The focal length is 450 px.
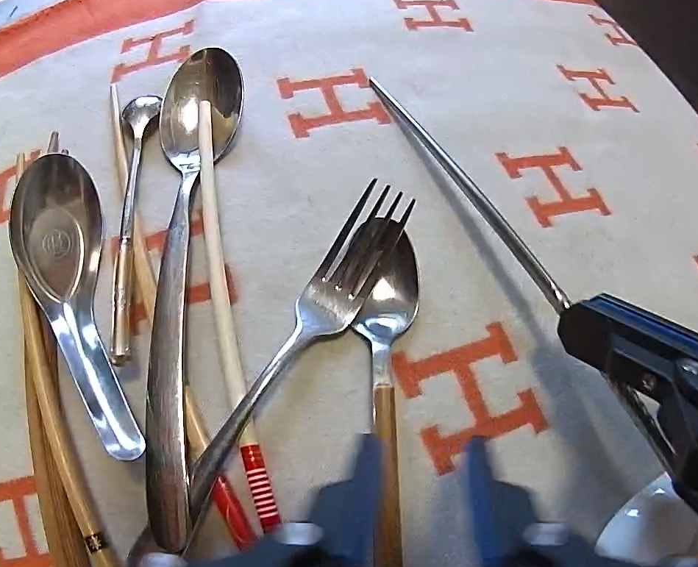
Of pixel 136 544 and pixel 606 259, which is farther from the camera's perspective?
pixel 606 259

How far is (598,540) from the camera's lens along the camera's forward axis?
0.12 meters

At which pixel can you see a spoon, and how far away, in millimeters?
(390, 335), 158 millimeters

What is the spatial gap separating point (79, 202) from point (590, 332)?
200 millimetres

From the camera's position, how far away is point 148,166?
0.19 metres

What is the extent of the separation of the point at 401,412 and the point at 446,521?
4.0 centimetres

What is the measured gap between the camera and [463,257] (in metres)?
0.17

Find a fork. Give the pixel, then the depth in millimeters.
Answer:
[327, 306], 160 millimeters

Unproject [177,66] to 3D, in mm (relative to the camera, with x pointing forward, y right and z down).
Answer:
(221, -100, -122)

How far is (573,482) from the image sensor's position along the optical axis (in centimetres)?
13.6

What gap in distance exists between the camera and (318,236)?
0.18 m

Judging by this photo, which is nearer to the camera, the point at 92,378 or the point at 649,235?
the point at 92,378

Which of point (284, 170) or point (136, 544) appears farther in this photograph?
point (284, 170)

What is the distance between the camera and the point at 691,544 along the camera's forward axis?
0.12m

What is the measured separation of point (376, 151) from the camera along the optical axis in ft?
0.66

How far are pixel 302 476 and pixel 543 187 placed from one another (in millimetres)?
163

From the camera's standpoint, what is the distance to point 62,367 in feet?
0.48

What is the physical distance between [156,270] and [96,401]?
0.06 meters

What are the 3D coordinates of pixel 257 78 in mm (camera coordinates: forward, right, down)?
(218, -51, -107)
